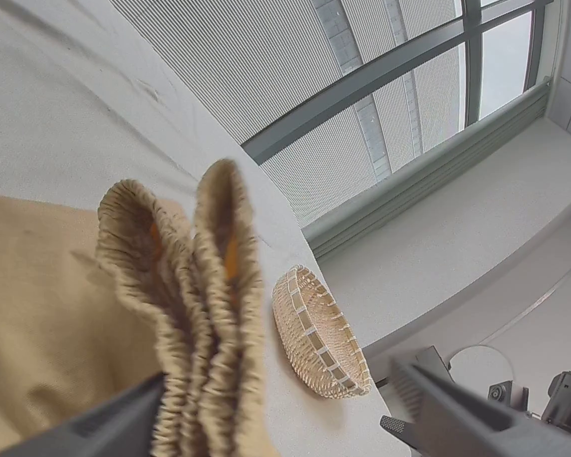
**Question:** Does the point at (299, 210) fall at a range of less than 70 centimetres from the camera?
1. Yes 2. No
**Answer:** 2. No

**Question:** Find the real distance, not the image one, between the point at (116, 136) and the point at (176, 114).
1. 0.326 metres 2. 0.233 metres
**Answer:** 1. 0.326 metres

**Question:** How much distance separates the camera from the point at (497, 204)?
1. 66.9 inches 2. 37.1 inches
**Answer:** 1. 66.9 inches

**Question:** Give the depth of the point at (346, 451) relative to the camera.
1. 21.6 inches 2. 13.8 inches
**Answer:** 2. 13.8 inches

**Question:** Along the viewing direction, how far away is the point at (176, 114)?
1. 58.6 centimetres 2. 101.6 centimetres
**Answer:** 1. 58.6 centimetres

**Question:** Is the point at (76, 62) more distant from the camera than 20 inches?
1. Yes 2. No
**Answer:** 2. No

